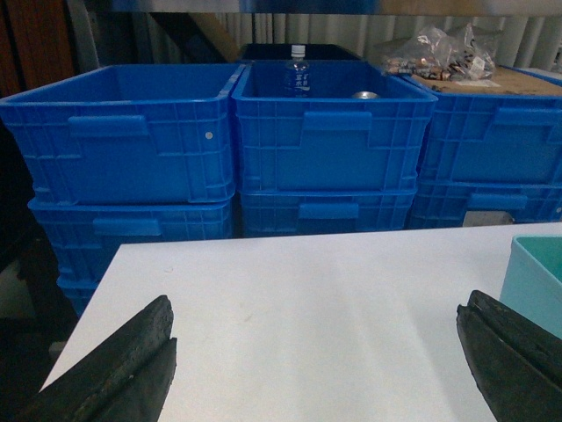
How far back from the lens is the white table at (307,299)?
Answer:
0.460 metres
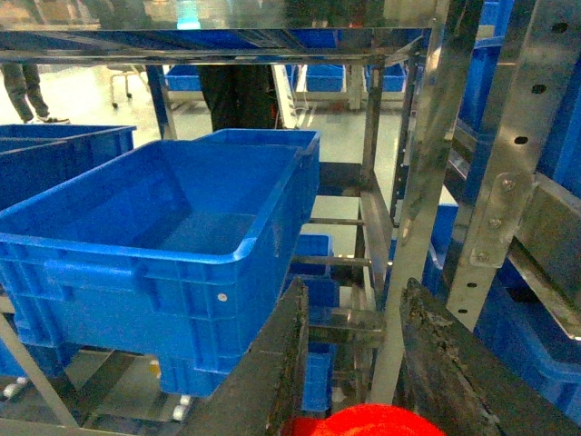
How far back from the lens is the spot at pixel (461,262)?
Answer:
0.465 metres
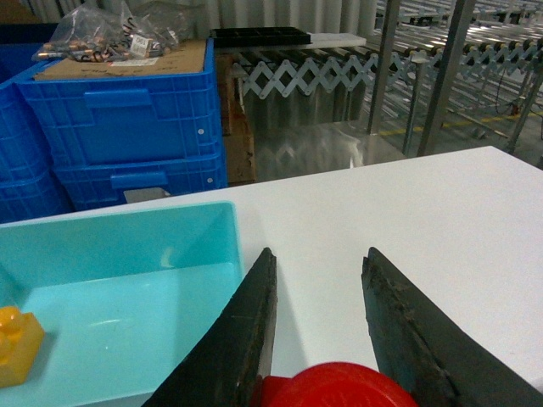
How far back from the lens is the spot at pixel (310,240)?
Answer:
0.531 metres
